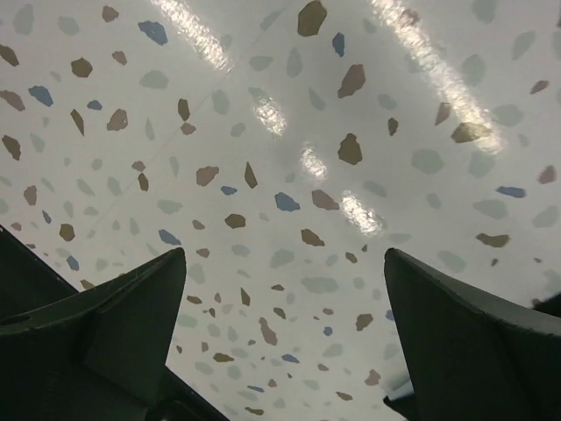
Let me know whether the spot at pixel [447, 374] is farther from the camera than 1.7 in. yes
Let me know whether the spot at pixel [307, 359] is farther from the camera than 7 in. yes
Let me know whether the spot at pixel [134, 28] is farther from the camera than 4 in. yes
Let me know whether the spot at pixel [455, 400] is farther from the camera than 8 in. no
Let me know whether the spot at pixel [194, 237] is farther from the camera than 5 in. yes
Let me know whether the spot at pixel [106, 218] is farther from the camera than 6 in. yes
